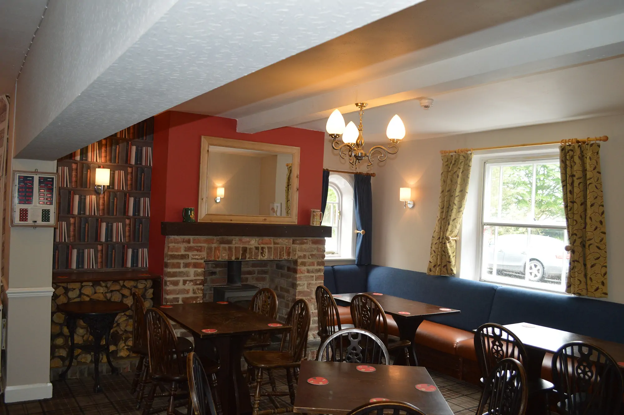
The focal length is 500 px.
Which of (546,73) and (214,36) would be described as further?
(546,73)

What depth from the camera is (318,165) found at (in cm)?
576

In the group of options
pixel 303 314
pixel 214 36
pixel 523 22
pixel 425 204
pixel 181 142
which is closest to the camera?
pixel 214 36

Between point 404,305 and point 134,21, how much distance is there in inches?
156

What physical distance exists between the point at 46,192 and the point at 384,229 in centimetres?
437

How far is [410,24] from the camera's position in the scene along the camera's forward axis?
252 centimetres

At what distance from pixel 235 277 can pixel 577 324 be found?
11.1 feet

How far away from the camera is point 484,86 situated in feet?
12.4

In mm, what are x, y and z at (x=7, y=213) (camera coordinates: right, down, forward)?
(-2620, 50, 4301)

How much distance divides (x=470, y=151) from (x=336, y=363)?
3.66 metres

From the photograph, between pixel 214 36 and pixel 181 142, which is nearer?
pixel 214 36

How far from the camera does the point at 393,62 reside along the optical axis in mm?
3123

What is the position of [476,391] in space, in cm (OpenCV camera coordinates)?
(151, 169, 459)

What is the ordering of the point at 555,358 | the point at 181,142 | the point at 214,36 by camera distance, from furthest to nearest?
the point at 181,142, the point at 555,358, the point at 214,36

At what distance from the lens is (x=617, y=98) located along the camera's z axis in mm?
4004

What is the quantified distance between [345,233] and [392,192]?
91cm

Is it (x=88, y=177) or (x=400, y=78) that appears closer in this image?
(x=400, y=78)

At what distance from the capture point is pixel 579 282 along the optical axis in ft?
15.1

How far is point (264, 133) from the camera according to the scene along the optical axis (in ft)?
17.7

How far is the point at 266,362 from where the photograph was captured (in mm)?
3586

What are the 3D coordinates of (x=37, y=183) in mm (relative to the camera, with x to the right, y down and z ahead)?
(-2119, -184, 3854)

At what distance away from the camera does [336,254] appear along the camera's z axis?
7121 millimetres

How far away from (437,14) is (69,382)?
4.15 m
